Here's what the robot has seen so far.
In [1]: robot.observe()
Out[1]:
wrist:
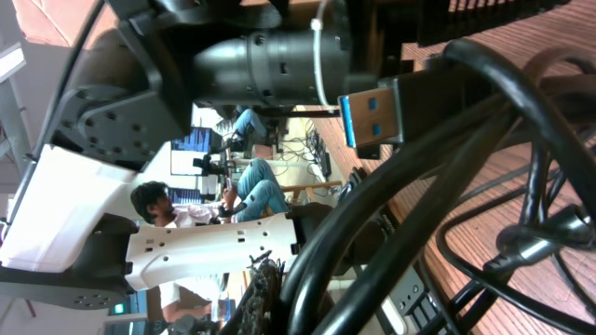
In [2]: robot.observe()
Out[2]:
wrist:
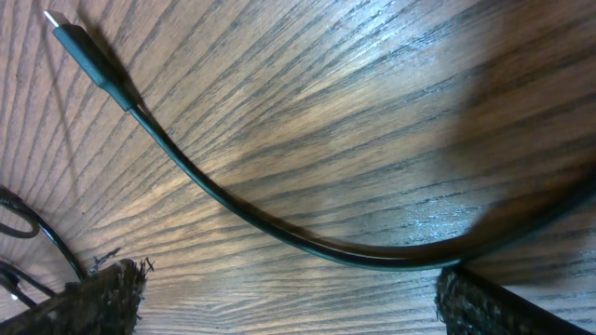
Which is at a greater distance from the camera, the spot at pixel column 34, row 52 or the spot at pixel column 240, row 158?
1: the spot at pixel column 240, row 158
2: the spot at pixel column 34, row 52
2
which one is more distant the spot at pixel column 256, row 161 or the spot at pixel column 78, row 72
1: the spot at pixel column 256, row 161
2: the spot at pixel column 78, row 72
2
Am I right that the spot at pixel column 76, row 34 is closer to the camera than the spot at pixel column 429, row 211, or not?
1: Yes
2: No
2
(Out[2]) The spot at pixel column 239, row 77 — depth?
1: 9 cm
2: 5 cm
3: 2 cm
1
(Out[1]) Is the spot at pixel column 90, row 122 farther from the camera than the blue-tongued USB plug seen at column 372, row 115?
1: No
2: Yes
2
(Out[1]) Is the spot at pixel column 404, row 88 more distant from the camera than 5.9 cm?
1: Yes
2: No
1
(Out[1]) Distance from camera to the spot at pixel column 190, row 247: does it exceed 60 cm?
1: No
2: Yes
1
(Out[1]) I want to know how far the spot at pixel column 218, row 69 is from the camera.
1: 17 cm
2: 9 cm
1
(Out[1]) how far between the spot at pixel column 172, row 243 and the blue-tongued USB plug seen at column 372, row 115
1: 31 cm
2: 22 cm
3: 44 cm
1
